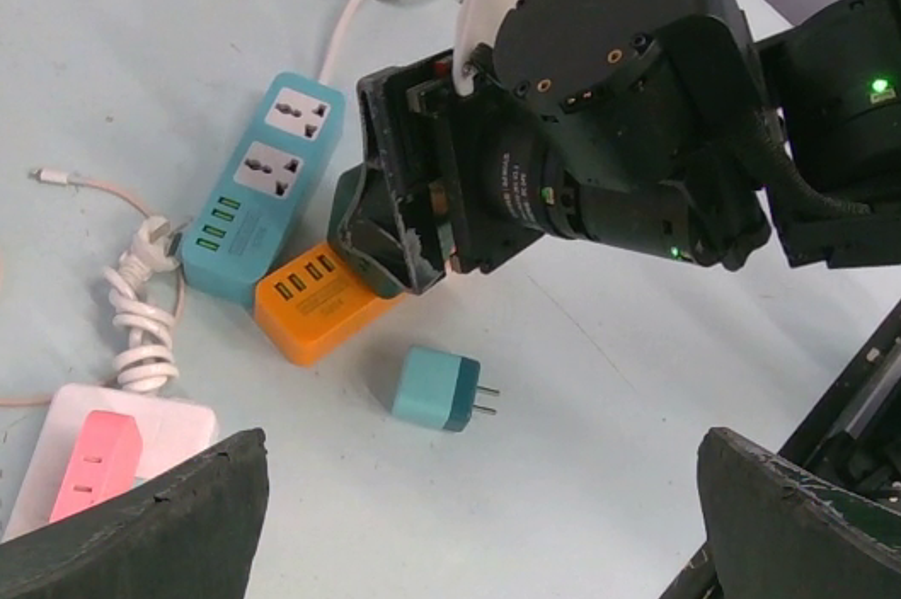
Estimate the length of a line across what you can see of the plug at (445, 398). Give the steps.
Real span: about 4.4 cm
Edges: (437, 428), (458, 356)
Span in the image = sqrt((458 - 437)^2 + (428 - 356)^2) = 75 px
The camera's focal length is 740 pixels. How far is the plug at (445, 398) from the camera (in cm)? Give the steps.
Distance from the camera = focal length * real span / span in the image = 740 * 4.4 / 75 = 43.4 cm
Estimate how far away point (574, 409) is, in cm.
47.5
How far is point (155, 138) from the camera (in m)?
0.472
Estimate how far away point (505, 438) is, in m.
0.454
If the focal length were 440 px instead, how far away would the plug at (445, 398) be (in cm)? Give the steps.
Distance from the camera = focal length * real span / span in the image = 440 * 4.4 / 75 = 25.8 cm
